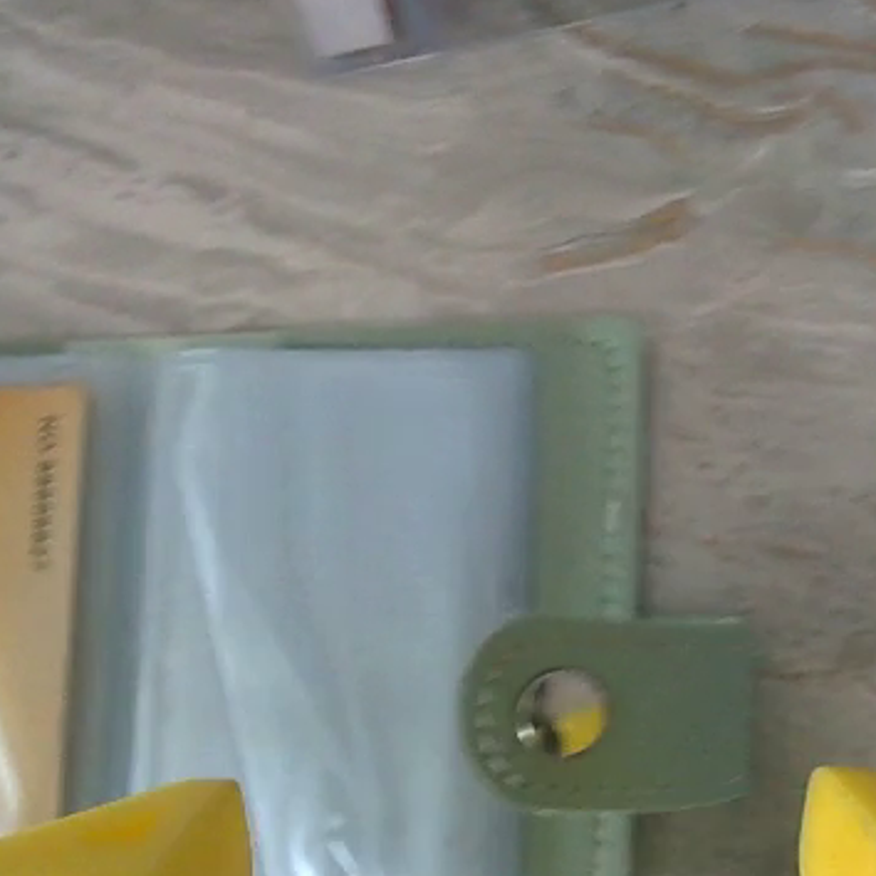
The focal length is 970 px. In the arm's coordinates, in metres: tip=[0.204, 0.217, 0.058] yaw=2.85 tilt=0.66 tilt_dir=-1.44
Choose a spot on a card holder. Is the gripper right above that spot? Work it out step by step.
Card holder: pixel (587, 788)
Spot straight below the gripper: (581, 783)
Error right in the picture ≈ 0.000 m
Error up in the picture ≈ -0.001 m
Picture right, in the arm's axes = (cos(yaw), sin(yaw)) = (cos(2.85), sin(2.85)) = (-0.958, 0.287)
Picture up, in the arm's axes = (-sin(yaw), cos(yaw)) = (-0.287, -0.958)
Move = error right · picture right + error up · picture up = 0.000 · (-0.958, 0.287) + (-0.001) · (-0.287, -0.958) = (0.000, 0.001) m
Goal = tip + move = (0.204, 0.217) + (0.000, 0.001) = (0.204, 0.218) m
Length of the move = √(0.000² + 0.001²) = 0.001 m
Lined up (within 0.02 m)? 0.001 < 0.02, so yes
